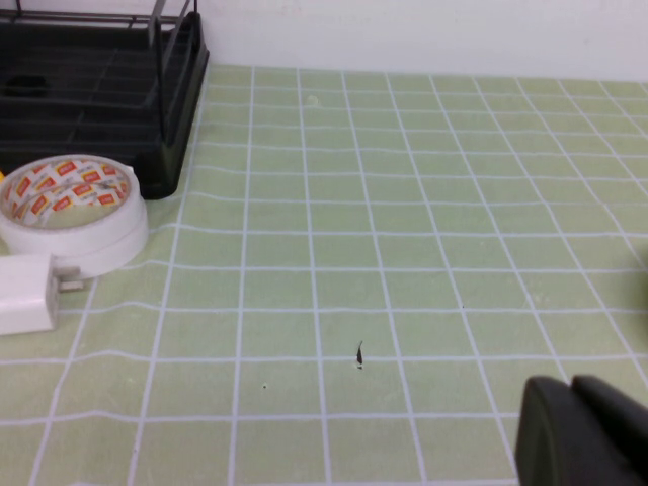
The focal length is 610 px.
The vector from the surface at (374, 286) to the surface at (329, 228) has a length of 6.9 cm.
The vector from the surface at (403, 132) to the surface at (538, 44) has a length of 23.3 cm.
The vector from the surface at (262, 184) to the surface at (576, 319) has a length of 26.9 cm.
